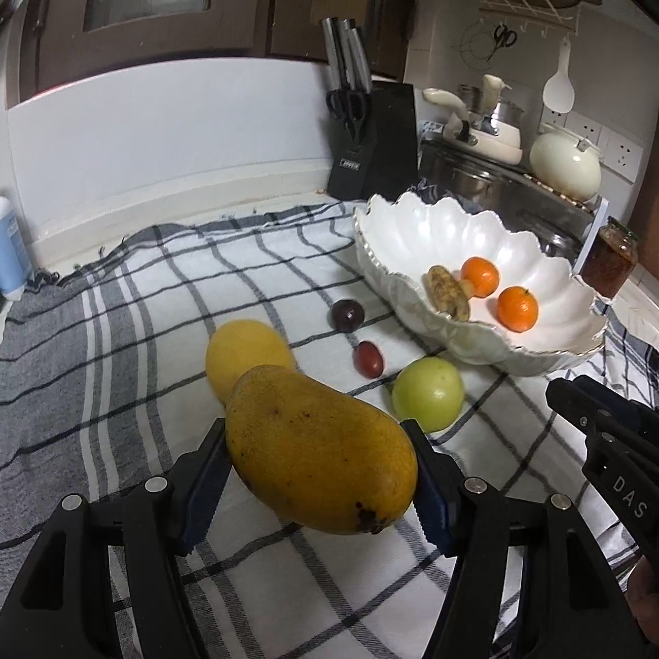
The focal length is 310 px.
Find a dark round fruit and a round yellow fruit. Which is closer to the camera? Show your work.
Dark round fruit: at (348, 314), depth ≈ 25.0 cm
Round yellow fruit: at (241, 346), depth ≈ 17.4 cm
Compare the depths: 17.4 < 25.0
Closer: round yellow fruit
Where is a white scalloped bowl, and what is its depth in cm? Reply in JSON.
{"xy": [407, 236], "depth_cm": 35.1}
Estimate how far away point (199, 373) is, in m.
0.216
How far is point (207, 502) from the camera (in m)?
0.077
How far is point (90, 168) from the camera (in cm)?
28.9
